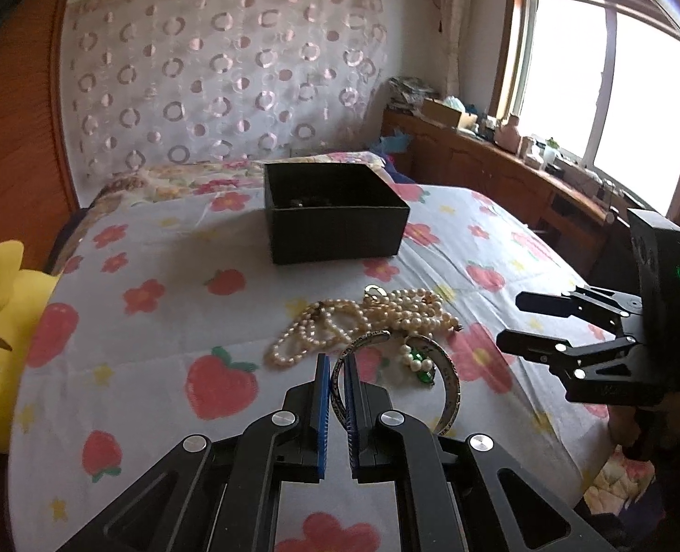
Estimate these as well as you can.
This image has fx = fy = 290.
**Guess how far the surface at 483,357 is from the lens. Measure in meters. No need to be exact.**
about 0.20m

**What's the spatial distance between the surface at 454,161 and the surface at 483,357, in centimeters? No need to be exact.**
about 168cm

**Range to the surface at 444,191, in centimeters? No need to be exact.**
about 48cm

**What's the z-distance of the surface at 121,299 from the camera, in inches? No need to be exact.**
about 8in

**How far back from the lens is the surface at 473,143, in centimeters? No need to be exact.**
about 141cm

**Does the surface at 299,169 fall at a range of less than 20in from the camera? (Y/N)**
Y

